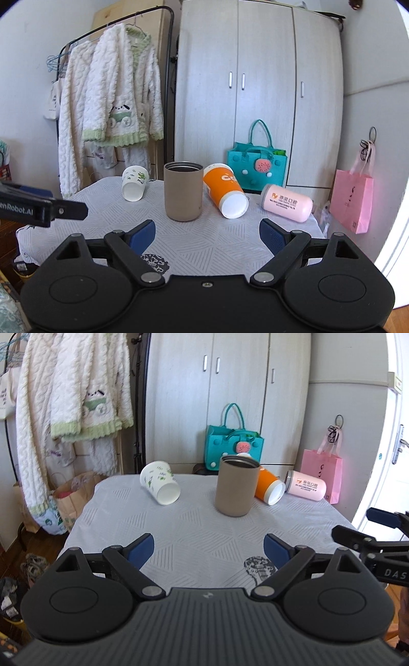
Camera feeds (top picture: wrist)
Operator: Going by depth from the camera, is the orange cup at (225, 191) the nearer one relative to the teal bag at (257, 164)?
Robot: Yep
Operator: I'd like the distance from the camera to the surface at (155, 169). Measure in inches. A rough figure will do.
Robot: 51 in
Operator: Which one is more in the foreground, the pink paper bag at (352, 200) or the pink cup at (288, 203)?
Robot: The pink cup
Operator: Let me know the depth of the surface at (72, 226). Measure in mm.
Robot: 284 mm
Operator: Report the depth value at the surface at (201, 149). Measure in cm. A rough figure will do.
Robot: 110 cm
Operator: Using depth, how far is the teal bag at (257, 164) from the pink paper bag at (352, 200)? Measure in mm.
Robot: 513 mm
